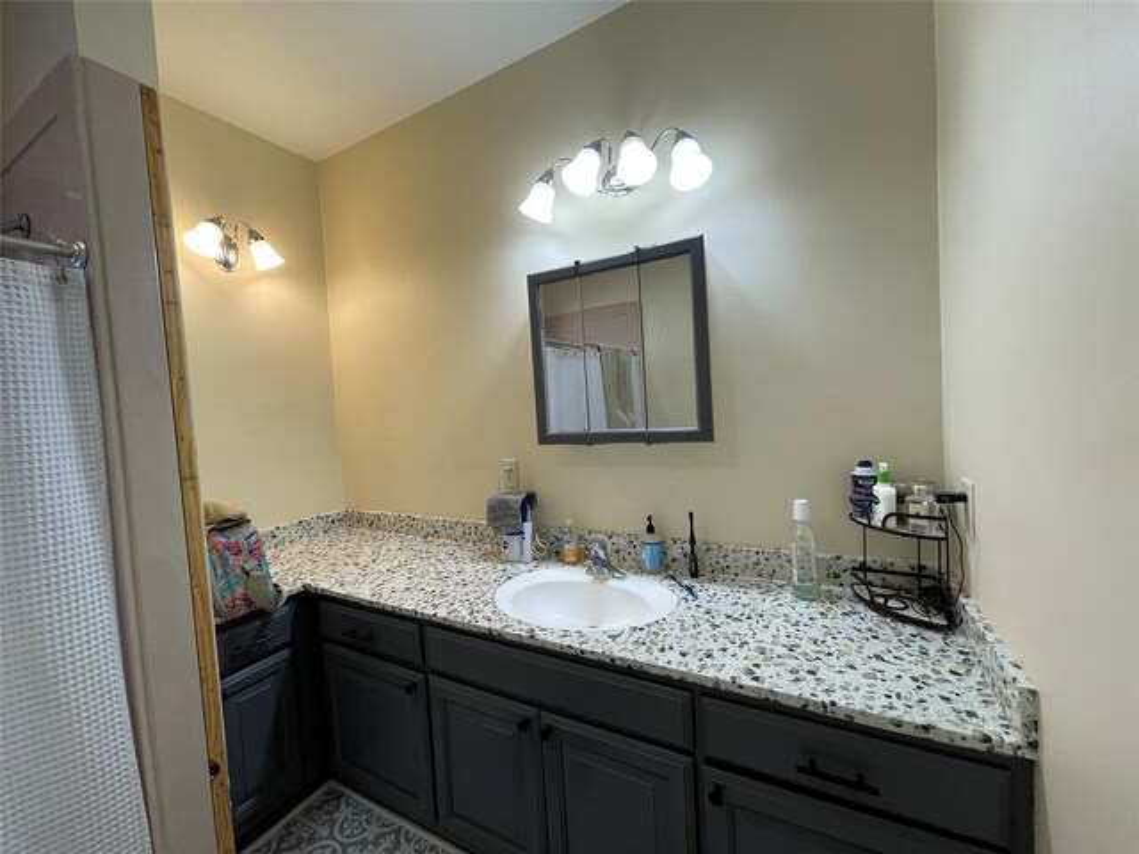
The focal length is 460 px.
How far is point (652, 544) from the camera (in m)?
1.51
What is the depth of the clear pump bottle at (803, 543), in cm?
129.4
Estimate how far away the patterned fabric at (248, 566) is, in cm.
141.3
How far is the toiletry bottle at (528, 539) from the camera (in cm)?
169.8
